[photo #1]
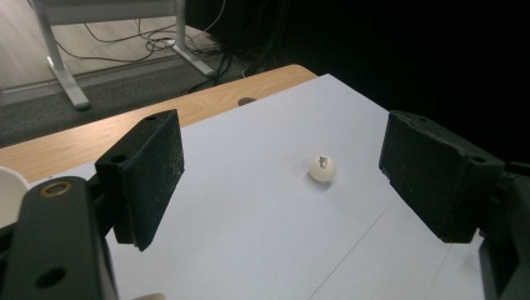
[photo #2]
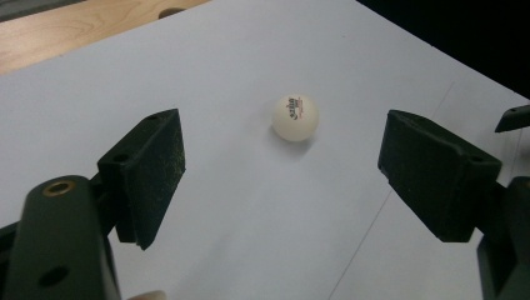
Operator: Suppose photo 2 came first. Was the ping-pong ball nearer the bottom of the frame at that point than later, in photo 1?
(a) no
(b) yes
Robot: a
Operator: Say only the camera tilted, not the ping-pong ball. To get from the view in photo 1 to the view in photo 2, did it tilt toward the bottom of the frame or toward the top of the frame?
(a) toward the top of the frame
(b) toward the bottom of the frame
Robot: b
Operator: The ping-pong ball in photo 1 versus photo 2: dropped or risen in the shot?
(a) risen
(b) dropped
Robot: b
